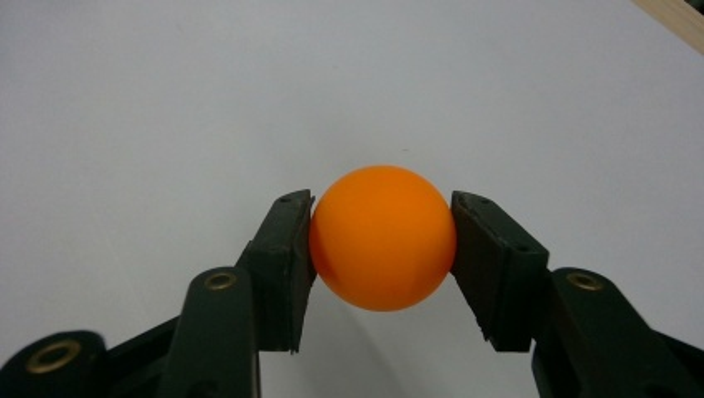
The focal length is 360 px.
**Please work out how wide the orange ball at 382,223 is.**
0.033 m, roughly.

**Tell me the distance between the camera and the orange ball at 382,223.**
The camera is 0.075 m from the orange ball at 382,223.

